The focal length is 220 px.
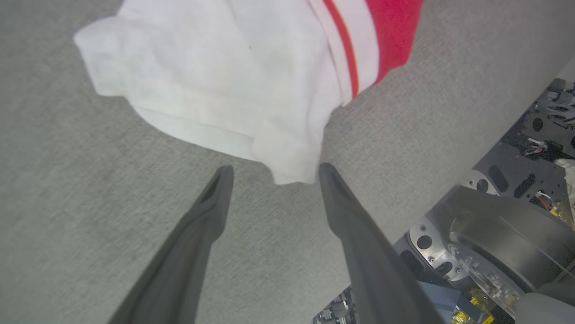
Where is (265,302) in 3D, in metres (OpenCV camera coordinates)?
(-0.015, 0.102, 0.148)

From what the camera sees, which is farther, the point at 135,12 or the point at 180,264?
the point at 135,12

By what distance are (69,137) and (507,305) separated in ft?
1.771

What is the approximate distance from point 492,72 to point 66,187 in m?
0.272

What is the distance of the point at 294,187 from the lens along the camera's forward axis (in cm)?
13.3

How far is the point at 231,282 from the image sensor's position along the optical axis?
0.139m

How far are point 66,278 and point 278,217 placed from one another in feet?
0.437

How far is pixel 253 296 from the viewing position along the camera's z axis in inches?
5.70

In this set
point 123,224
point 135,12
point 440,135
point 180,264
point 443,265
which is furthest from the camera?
point 443,265

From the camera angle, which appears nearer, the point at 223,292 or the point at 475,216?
the point at 223,292

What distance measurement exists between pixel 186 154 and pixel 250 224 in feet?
0.182

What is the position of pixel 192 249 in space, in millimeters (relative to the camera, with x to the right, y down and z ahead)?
(-29, 29, 66)

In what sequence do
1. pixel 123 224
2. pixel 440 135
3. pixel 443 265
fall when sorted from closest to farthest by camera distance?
pixel 123 224
pixel 440 135
pixel 443 265

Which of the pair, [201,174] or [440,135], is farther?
[440,135]

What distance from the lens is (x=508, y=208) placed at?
0.294m

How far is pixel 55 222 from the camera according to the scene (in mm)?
117

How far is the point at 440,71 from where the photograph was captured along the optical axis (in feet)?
0.441

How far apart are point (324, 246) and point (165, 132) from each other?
12.0 centimetres

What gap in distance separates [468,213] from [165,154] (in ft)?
1.423

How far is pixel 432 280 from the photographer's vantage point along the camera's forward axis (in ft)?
1.431

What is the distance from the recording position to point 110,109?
0.366 feet

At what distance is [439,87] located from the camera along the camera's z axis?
13.6 centimetres

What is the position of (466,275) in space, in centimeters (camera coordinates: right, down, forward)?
(38.1, 25.8, 44.3)
